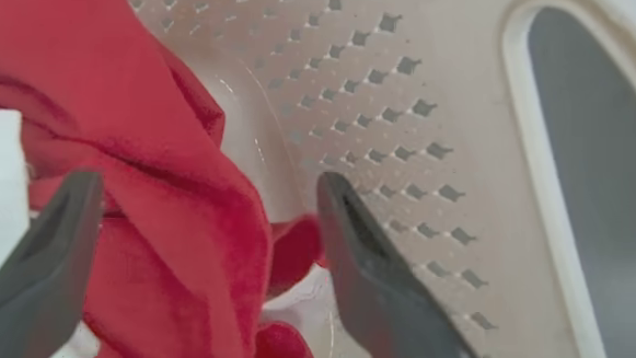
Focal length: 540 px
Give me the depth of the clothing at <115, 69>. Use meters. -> It's about 0.156m away.
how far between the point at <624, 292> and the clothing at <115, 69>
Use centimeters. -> Straight line: 33.6cm.
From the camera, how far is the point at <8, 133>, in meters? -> Looks like 0.151m.
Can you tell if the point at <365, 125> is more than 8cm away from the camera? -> Yes.
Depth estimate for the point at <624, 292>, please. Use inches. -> Close to 14.3in.
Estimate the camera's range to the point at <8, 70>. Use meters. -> I'd say 0.151m.
